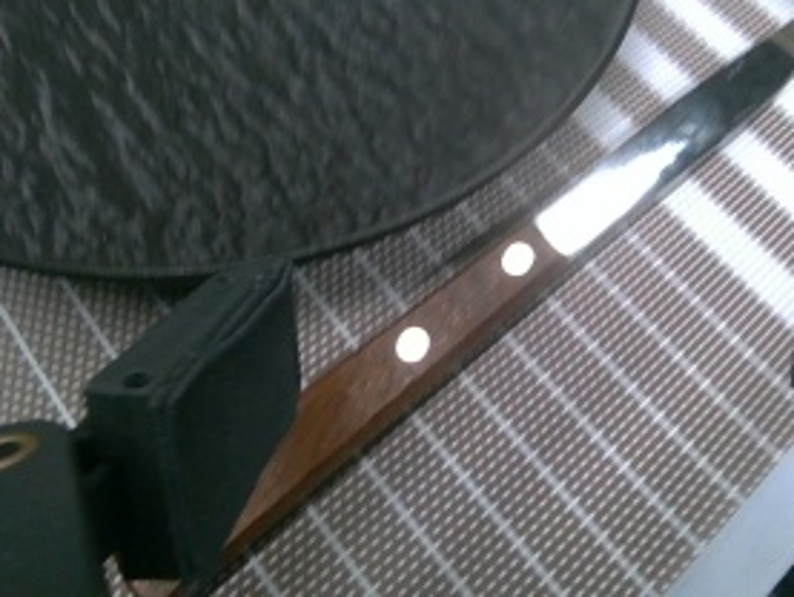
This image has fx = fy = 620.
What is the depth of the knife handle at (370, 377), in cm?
12.4
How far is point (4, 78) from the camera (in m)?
0.132
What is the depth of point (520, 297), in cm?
13.7
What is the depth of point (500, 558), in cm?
11.8
